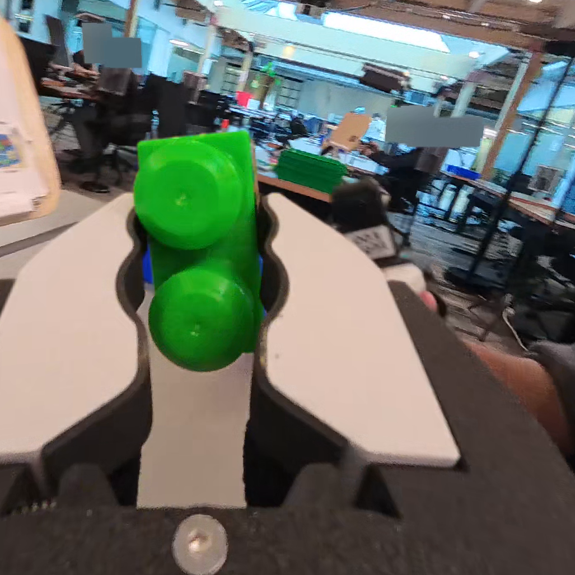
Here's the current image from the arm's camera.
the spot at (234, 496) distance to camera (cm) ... 36.5
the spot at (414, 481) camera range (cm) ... 6.7
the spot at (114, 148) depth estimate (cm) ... 410.8
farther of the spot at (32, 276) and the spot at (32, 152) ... spot at (32, 152)
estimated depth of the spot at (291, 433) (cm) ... 7.4
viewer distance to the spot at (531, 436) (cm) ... 7.5
